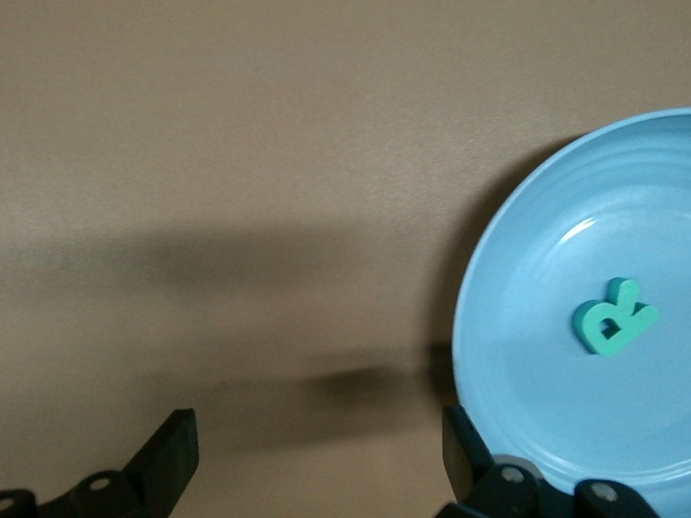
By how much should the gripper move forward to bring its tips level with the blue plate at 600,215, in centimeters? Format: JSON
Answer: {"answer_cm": 3.9}
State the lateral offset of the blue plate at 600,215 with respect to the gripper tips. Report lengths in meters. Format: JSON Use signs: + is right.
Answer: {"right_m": 0.130}
